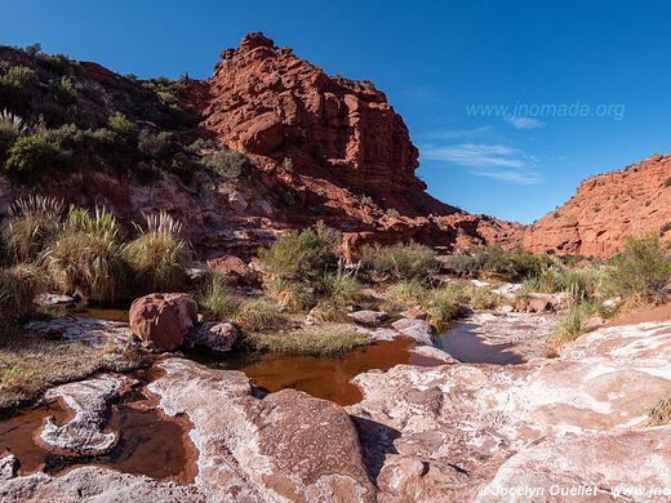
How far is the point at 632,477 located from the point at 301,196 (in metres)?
23.7

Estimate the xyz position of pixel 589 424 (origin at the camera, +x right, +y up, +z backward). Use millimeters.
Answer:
(2330, -1593, -3670)

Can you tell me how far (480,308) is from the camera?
12802 mm

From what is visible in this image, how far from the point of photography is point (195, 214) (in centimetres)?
1951

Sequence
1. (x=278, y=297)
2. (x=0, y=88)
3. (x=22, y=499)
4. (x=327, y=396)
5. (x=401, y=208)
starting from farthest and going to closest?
(x=401, y=208) → (x=0, y=88) → (x=278, y=297) → (x=327, y=396) → (x=22, y=499)

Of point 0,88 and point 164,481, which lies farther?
point 0,88

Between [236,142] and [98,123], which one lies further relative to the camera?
[236,142]

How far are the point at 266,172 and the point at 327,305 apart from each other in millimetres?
16533

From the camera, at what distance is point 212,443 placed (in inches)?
144

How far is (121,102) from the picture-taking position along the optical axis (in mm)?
27623

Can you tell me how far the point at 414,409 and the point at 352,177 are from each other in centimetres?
2884

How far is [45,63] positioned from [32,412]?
2811 cm

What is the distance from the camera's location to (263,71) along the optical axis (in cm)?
3341

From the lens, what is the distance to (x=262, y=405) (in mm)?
4141

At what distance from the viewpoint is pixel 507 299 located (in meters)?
13.3

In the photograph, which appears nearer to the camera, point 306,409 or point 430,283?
point 306,409

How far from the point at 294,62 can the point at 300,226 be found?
18.6 m

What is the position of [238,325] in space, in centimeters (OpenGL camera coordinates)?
(-186, -142, -799)

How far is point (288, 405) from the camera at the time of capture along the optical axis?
4.03 meters

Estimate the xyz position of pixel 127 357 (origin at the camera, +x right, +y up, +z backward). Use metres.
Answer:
(-2.92, -1.50, -5.94)

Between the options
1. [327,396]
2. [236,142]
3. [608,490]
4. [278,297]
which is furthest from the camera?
[236,142]

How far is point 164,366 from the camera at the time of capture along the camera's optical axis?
5.86m

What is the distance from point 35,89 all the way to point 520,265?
25127mm
